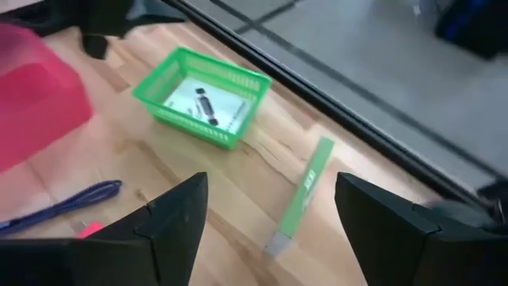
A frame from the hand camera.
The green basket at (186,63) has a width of 15.0 cm.
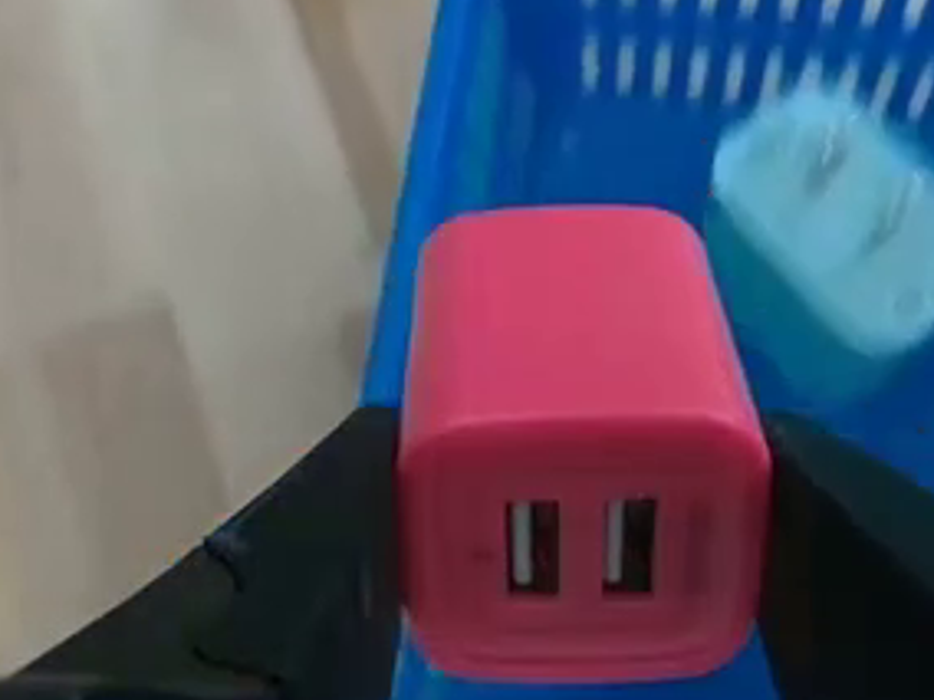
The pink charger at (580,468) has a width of 2.9 cm.
